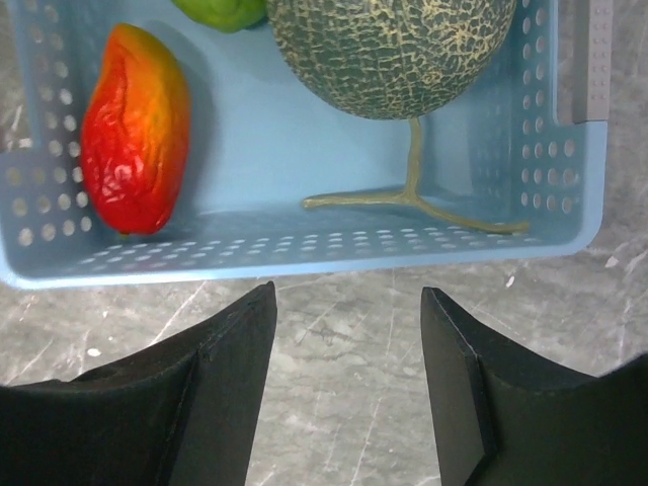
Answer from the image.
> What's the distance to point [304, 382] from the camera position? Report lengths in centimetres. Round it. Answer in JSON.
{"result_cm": 31}
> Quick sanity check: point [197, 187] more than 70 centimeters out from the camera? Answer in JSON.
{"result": false}
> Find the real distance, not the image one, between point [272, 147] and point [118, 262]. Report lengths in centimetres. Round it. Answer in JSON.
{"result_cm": 11}
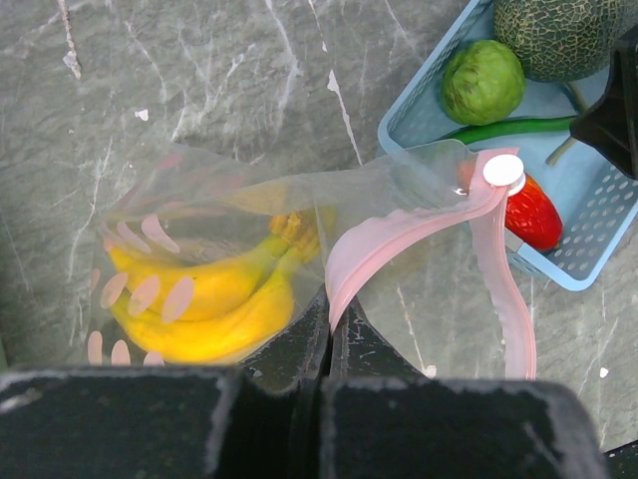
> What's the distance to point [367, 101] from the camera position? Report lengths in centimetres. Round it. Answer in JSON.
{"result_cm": 41}
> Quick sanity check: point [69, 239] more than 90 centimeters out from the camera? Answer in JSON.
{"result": false}
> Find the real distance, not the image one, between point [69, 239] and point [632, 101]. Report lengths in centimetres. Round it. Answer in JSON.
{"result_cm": 44}
